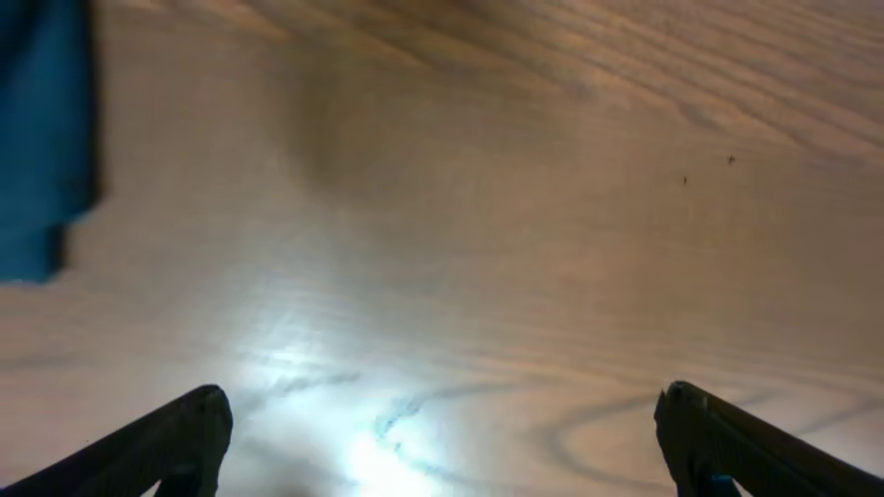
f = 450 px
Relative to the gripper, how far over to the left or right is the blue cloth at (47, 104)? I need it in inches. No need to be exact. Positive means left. +7
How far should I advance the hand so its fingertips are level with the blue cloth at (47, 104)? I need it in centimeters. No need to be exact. 14
